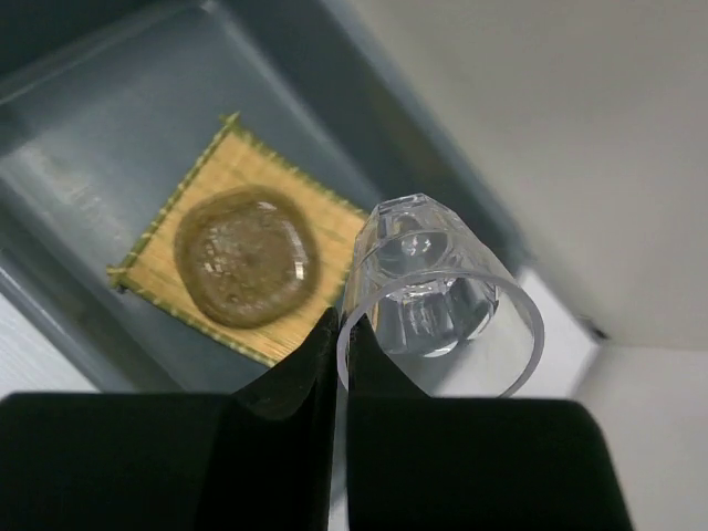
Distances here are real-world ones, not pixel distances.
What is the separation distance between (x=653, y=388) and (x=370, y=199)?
1.448 ft

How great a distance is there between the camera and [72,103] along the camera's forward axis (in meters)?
0.42

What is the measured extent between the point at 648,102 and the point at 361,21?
10.04 inches

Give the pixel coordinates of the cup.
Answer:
(437,293)

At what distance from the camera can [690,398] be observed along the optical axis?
0.51 meters

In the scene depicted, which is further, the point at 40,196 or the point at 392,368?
the point at 40,196

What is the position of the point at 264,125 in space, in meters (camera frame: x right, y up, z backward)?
(-0.112, 0.155, -0.490)

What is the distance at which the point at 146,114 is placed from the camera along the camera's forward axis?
1.470ft

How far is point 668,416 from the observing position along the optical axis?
516 millimetres

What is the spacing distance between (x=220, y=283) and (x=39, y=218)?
17.9cm

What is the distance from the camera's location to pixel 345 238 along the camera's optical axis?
50.4 centimetres

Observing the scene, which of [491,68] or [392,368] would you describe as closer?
[392,368]

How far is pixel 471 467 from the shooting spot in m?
0.03

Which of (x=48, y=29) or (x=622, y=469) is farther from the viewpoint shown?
(x=622, y=469)

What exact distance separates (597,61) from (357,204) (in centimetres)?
27.7

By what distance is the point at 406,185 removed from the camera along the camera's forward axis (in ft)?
1.57

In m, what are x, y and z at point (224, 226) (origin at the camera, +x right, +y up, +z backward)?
(-0.145, 0.037, -0.449)

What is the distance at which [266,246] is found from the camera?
462 mm
